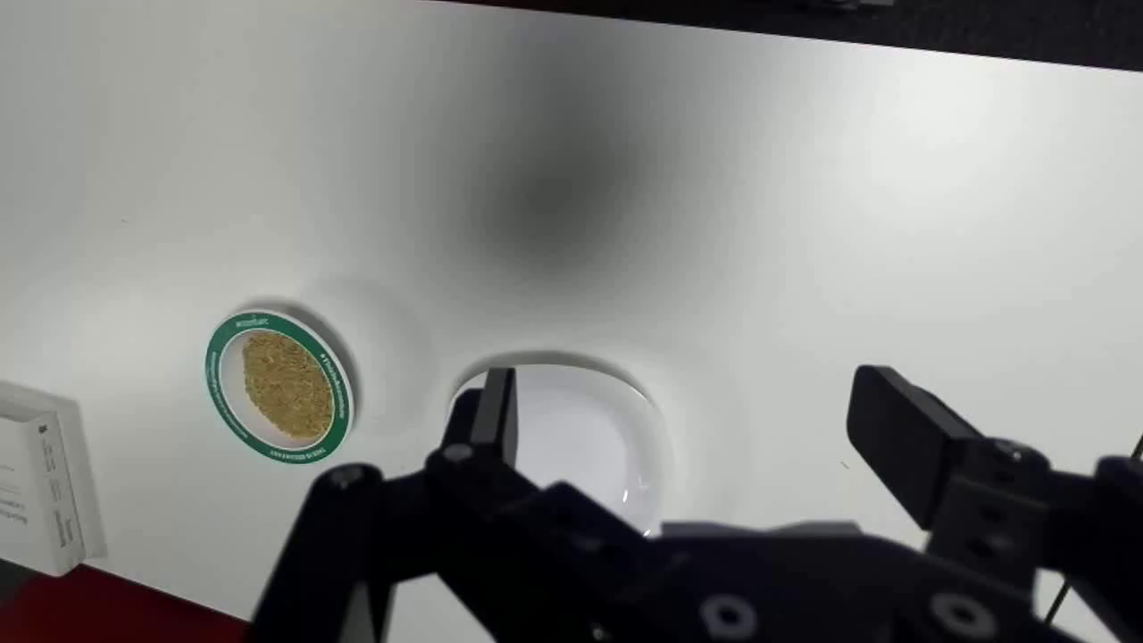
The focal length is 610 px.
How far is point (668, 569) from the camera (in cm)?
8.1
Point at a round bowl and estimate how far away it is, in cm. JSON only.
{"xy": [234, 385], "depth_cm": 61.7}
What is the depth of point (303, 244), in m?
0.585
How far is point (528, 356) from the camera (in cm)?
56.1
